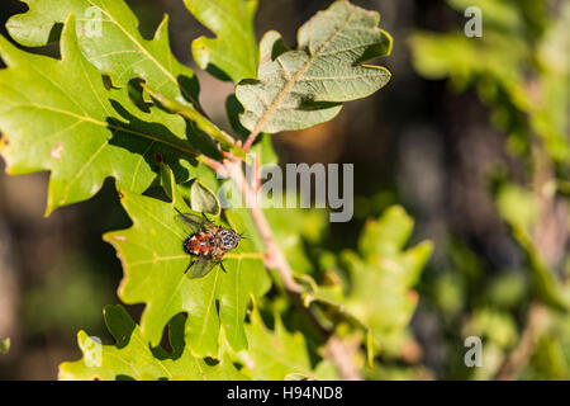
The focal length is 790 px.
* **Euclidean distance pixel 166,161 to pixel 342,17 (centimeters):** 5
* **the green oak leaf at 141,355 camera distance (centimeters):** 17
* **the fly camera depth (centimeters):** 16
